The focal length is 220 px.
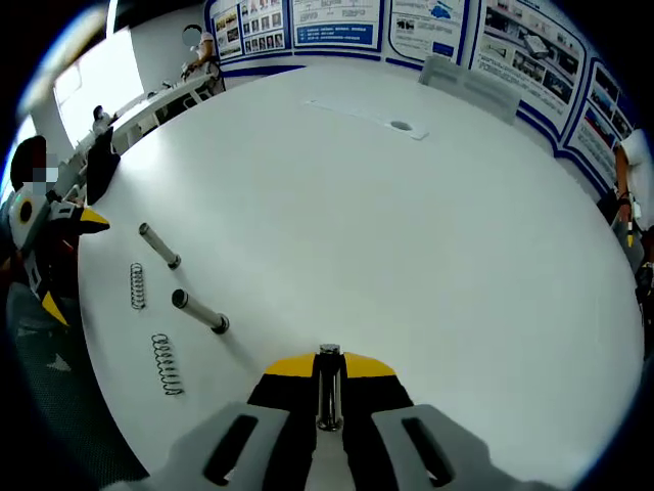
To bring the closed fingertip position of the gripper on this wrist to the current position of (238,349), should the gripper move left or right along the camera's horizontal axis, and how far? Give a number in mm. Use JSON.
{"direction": "left", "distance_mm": 73}

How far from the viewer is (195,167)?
26.9 cm

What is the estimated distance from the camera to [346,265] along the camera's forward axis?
0.589 ft

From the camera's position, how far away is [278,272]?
17.6 centimetres

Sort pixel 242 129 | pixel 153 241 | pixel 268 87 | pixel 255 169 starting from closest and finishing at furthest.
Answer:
pixel 153 241, pixel 255 169, pixel 242 129, pixel 268 87

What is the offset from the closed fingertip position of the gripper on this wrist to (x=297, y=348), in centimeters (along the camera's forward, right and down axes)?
(1.8, -2.8, 0.6)

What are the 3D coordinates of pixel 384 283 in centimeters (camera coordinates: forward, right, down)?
(17.1, 4.4, 2.5)

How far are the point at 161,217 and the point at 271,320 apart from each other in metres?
0.21

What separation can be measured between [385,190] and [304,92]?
0.43 meters

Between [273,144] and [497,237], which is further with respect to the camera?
[273,144]

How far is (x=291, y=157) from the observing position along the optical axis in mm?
267

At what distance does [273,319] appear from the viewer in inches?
6.07

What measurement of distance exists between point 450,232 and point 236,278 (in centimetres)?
21.1

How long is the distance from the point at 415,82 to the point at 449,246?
0.85m

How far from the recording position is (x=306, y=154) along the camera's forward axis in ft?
0.88

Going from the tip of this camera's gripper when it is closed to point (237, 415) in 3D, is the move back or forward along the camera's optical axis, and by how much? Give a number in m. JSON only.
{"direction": "back", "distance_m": 0.077}

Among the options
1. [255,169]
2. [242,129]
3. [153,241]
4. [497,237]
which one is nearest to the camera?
[153,241]

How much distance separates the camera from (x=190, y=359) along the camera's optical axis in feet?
0.43

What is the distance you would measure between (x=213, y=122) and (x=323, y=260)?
0.45 meters

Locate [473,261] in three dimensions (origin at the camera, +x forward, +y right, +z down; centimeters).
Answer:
(18.2, 14.2, 0.8)

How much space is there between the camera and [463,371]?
0.13 m

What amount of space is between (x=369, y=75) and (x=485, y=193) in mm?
737

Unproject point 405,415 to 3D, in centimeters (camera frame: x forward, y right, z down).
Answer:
(5.1, 2.3, 5.1)

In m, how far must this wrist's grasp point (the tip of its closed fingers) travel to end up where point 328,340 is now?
0.02

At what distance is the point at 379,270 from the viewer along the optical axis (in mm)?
177

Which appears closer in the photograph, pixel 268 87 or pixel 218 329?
pixel 218 329

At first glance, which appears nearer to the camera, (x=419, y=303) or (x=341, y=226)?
(x=419, y=303)
